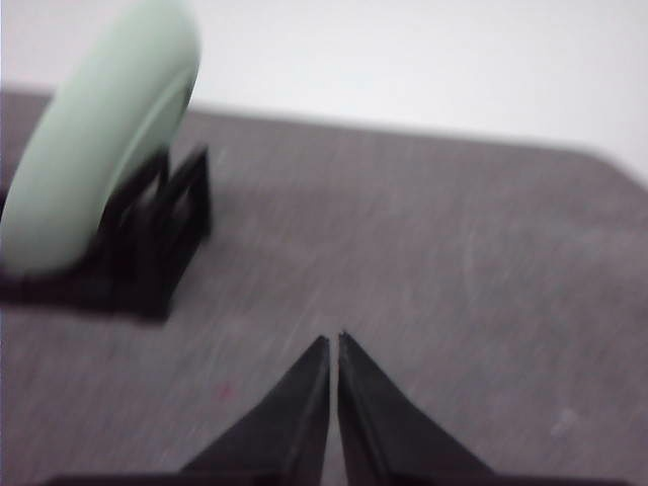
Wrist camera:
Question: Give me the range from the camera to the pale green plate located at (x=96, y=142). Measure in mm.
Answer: roughly 212 millimeters

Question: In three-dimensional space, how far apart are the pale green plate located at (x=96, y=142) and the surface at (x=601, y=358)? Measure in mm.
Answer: roughly 329 millimeters

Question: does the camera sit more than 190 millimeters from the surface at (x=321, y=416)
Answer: nope

